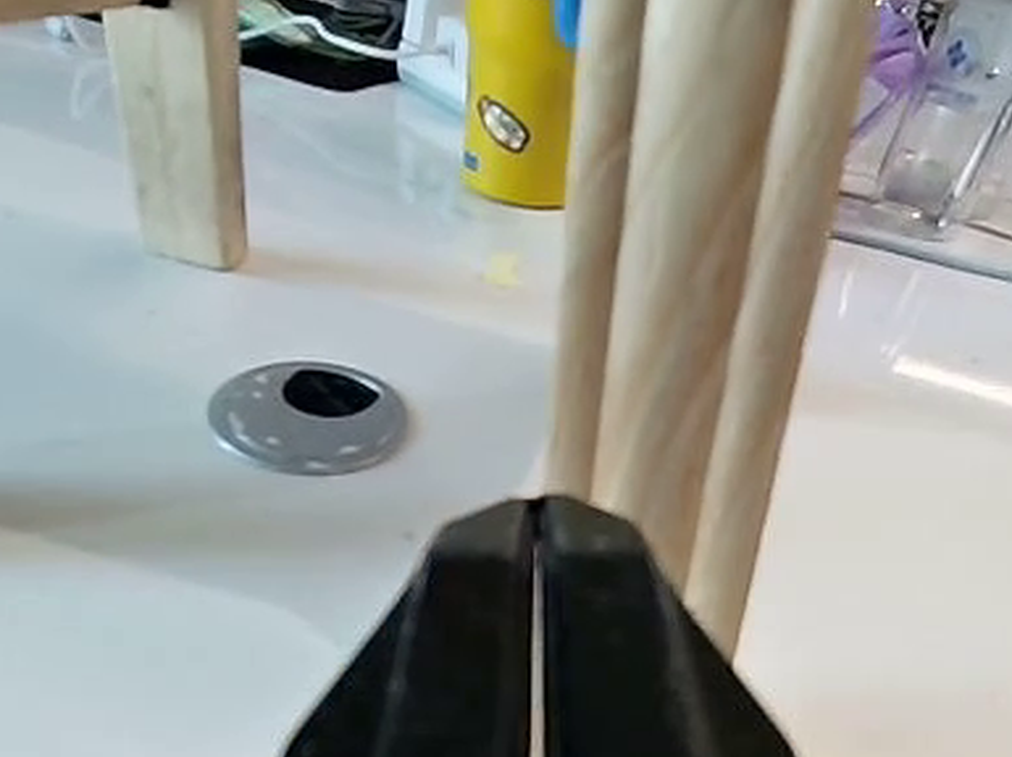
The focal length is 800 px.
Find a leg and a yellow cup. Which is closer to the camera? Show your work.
Leg: at (172, 56), depth ≈ 25.4 cm
Yellow cup: at (521, 64), depth ≈ 40.0 cm
Depths: 25.4 < 40.0
Answer: leg
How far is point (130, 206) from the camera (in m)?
0.348
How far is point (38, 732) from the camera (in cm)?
14.9
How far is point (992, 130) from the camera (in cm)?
47.7
